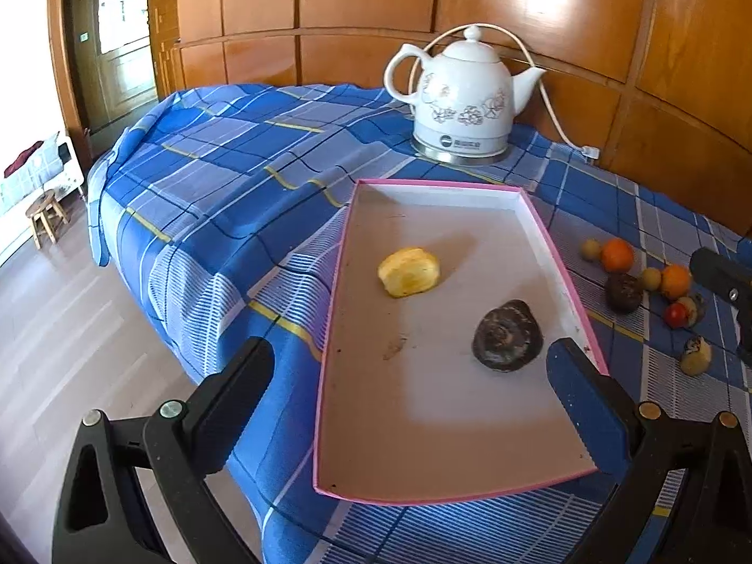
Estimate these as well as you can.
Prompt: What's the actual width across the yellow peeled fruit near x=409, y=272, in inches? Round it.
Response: 2 in

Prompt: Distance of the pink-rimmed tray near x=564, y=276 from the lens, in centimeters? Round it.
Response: 26 cm

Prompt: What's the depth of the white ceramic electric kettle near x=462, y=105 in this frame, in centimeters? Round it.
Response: 40 cm

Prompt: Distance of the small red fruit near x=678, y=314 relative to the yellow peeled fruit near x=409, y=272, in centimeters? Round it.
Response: 28 cm

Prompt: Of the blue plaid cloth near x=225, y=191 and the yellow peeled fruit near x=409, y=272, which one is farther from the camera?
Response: The blue plaid cloth

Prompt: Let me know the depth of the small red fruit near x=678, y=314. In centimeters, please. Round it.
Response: 24 cm

